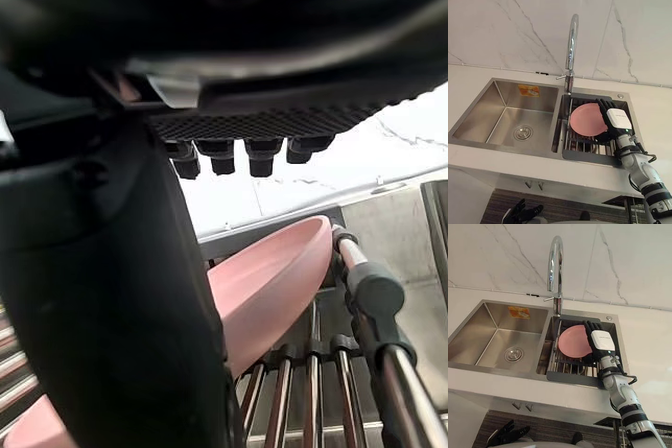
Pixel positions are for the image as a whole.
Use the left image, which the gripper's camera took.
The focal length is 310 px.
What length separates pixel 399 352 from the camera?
0.072 m

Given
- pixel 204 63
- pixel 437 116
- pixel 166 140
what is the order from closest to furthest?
pixel 204 63, pixel 166 140, pixel 437 116

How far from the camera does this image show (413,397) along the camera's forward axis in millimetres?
58

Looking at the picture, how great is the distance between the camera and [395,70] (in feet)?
0.152

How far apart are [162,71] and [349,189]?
38.3 centimetres

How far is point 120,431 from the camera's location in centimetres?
6.1

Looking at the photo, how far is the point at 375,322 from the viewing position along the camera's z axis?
3.12 inches

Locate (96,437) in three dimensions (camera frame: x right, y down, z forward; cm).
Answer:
(-2.4, 4.1, 6.2)

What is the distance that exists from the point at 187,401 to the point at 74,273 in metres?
0.034

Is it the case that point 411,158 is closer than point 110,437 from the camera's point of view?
No

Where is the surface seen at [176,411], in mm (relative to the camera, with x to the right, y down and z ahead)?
(-9, 37, 62)

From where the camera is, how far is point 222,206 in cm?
44.5

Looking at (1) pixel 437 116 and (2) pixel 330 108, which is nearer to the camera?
(2) pixel 330 108

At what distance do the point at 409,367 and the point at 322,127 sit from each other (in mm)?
57

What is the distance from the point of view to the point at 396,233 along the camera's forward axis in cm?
23.2

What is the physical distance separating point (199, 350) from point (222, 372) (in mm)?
13

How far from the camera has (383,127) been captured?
373 millimetres

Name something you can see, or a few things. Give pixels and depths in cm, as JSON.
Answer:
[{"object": "dish", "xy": [273, 288], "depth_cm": 10.6}]
